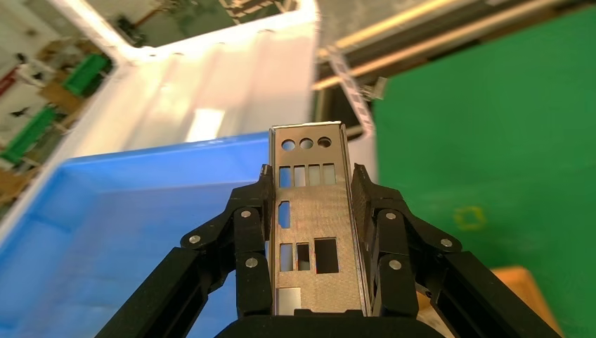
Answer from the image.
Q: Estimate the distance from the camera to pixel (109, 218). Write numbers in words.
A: Forty-three centimetres
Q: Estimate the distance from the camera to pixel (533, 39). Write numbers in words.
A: Sixty-four centimetres
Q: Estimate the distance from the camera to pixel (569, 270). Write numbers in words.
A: Forty-one centimetres
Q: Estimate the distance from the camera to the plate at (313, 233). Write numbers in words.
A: Fifteen centimetres
